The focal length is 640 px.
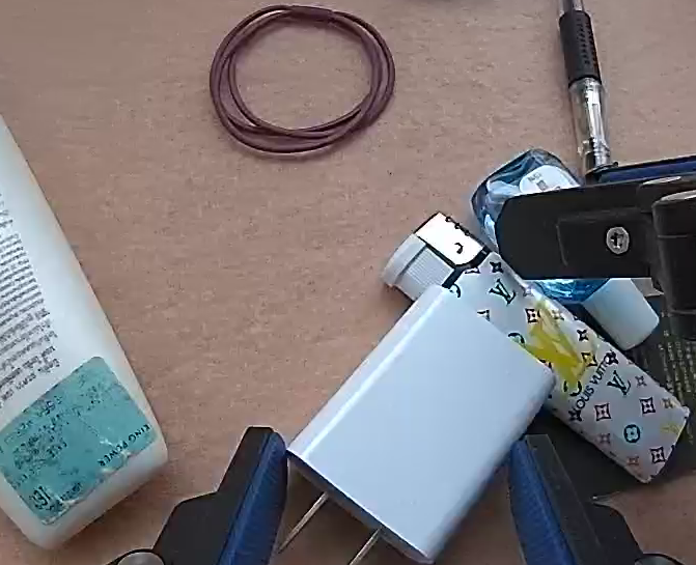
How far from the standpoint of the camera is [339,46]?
0.593 feet

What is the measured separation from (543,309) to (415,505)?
5.7 cm

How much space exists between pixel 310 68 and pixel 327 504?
11.8 centimetres

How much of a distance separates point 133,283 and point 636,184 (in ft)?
0.367

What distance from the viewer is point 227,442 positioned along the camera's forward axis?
135mm

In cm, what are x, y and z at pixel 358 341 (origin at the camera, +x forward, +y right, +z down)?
(14.7, 0.2, 1.4)

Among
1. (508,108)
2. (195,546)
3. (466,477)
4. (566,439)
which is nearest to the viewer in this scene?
(195,546)

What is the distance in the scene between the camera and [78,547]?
0.121m

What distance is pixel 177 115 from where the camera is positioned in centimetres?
16.5

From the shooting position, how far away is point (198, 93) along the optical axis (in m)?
0.168

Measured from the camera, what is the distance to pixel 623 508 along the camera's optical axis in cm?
13.8

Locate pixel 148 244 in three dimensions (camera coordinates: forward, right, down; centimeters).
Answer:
(15.0, -4.9, -0.9)

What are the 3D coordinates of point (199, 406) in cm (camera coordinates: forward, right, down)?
(13.7, -3.3, 2.7)

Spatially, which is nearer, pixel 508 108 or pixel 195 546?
pixel 195 546

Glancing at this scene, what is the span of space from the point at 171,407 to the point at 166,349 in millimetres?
13

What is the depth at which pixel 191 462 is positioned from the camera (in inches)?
5.20

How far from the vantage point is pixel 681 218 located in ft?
0.227

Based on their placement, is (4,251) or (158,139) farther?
(158,139)

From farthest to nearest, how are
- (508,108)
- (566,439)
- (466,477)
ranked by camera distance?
(508,108) → (566,439) → (466,477)

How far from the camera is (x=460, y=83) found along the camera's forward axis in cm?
18.1

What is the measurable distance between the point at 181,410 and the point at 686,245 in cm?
10.7

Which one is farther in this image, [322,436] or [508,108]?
[508,108]

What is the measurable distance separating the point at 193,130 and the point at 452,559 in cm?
12.4
